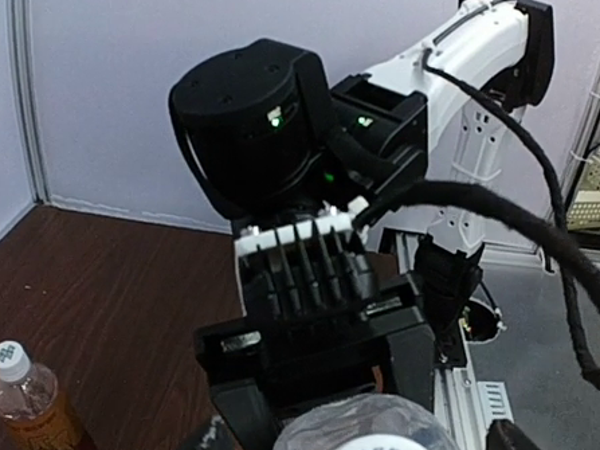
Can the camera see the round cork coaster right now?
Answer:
no
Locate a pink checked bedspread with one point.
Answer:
I don't see the pink checked bedspread anywhere in the frame.
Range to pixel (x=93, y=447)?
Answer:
39.3 centimetres
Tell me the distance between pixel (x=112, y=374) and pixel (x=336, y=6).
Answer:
58.9 centimetres
